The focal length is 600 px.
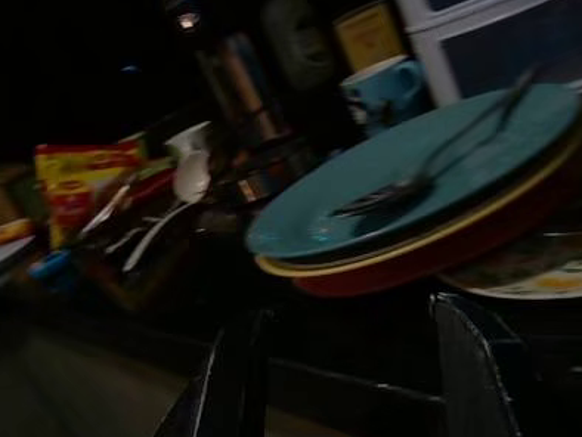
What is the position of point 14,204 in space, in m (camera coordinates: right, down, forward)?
(-0.560, -0.029, 1.220)

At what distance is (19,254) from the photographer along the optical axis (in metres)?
1.081

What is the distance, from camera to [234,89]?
0.762 metres

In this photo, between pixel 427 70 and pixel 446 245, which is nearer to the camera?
pixel 446 245

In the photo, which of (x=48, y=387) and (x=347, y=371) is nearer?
(x=347, y=371)

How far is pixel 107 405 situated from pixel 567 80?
70.2 cm

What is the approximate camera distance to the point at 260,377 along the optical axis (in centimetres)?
8.8

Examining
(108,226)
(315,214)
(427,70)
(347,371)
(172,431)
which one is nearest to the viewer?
(172,431)

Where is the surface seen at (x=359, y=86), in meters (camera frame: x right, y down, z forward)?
(0.080, -0.154, 0.695)

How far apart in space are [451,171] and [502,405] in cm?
28.6

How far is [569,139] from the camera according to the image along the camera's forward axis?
0.283 metres

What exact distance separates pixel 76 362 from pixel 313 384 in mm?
643

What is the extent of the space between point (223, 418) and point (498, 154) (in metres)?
0.301

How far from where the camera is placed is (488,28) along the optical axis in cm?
50.5

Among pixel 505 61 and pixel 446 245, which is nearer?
pixel 446 245

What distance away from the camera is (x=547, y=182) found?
285 millimetres

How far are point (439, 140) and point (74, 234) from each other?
69.6 cm

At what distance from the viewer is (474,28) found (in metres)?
0.510

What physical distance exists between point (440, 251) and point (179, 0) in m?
0.510

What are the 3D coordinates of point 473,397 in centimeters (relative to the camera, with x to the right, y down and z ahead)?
(2.7, 2.6, 8.7)

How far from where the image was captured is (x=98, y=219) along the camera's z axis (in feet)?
3.076

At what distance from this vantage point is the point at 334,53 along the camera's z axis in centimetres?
76.7

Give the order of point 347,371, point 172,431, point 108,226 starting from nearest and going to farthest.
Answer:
point 172,431
point 347,371
point 108,226
